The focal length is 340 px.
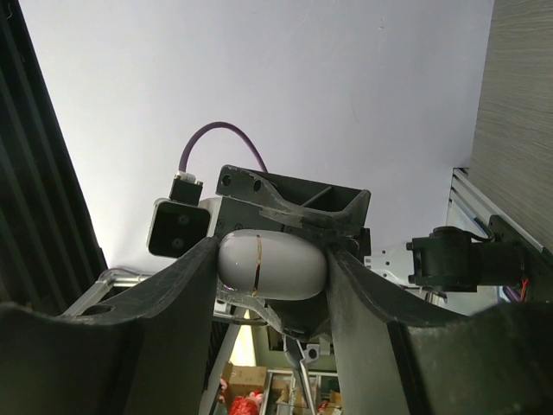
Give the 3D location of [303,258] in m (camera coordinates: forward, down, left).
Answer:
(0.127, 0.019, -0.010)

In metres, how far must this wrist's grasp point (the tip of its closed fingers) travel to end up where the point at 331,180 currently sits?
0.648

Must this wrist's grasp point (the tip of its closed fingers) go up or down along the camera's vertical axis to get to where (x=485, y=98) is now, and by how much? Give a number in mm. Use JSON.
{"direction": "up", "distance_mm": 208}

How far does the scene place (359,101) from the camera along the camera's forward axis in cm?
70.4

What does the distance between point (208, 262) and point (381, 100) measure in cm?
67.0

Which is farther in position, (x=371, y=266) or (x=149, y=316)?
(x=371, y=266)

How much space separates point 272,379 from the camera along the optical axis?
381.4 centimetres

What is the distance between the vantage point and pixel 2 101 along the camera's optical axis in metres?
1.806

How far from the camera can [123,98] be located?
76.2cm

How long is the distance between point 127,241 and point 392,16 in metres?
0.828

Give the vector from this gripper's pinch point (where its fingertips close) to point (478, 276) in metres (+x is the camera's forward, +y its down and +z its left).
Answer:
(0.305, 0.076, -0.274)

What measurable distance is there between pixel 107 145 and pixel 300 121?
470 mm

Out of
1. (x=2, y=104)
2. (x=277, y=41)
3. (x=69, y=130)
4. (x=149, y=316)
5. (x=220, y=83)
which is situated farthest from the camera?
(x=2, y=104)

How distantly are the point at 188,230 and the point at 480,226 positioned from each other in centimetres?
54.6

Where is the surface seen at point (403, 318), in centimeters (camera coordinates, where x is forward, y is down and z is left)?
(6.3, 2.1, -2.4)

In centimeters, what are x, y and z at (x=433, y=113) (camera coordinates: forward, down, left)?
(69.4, -19.3, -32.1)

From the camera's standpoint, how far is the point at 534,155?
1.458ft

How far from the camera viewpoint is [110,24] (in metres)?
0.701

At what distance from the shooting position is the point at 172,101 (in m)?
0.751

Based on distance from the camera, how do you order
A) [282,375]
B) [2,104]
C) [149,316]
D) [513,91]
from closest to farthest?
[149,316], [513,91], [2,104], [282,375]

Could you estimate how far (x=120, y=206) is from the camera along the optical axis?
0.880m

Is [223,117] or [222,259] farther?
[223,117]

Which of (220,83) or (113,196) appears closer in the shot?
(220,83)

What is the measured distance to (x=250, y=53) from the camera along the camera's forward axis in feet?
2.269

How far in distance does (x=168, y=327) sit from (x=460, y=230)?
0.480 m

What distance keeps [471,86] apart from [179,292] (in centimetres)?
75.1

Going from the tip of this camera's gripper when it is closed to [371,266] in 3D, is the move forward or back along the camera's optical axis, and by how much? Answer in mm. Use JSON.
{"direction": "forward", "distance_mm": 363}
